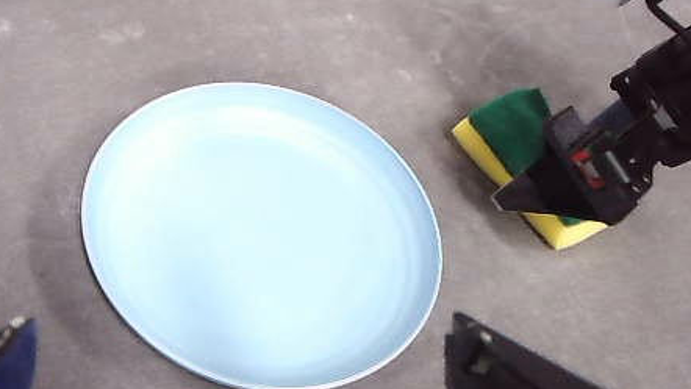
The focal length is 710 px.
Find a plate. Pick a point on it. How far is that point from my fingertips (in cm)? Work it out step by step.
Where the fingertips would meet: pixel (241, 339), depth ≈ 13.3 cm
Plate: pixel (261, 230), depth ≈ 41.0 cm
Ahead = object depth - fingertip depth = 41.0 - 13.3 = 27.7 cm
Right of the fingertips ≈ 1.1 cm
Down from the fingertips ≈ -0.7 cm
Distance = √(ahead² + right² + down²) = √(27.7² + 1.1² + (-0.7)²) = 27.7 cm
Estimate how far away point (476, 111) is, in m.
0.469
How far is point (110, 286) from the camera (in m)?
0.353
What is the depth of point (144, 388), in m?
0.346
